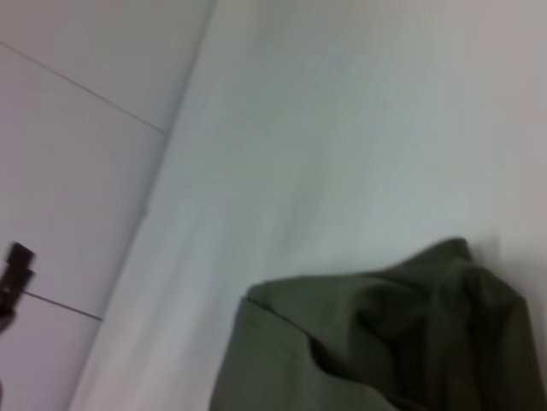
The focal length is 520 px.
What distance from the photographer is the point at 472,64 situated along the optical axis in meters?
0.350

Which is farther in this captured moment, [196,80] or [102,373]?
[196,80]

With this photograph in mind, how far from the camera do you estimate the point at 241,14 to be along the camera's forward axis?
38.98 inches

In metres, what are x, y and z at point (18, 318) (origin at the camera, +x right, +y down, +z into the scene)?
(-0.427, 0.180, 0.858)

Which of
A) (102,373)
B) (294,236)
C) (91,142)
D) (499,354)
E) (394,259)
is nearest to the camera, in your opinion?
(499,354)

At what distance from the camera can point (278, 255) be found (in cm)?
46.6

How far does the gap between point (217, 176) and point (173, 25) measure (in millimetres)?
600

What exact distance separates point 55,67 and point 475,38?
2.812 ft

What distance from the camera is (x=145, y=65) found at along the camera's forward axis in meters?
1.102

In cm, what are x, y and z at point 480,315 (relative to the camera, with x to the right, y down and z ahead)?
(9.6, 5.1, 24.8)

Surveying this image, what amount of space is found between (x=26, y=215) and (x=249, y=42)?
1.587 ft

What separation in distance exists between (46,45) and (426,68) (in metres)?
0.838

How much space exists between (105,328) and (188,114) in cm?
42.9

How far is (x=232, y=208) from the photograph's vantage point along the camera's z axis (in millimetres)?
609

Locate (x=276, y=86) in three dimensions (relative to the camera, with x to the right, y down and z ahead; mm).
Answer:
(-3, -155, 662)

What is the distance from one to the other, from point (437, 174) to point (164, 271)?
0.484 m

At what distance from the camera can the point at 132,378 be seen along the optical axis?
646 millimetres

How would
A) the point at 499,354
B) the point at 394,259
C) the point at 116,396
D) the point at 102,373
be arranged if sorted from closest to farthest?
the point at 499,354 → the point at 394,259 → the point at 116,396 → the point at 102,373

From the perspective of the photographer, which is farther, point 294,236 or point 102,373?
point 102,373

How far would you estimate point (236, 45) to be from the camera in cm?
92.2

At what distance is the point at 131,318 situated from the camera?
76.1cm

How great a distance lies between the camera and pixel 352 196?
1.323ft

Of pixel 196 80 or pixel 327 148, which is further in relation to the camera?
pixel 196 80
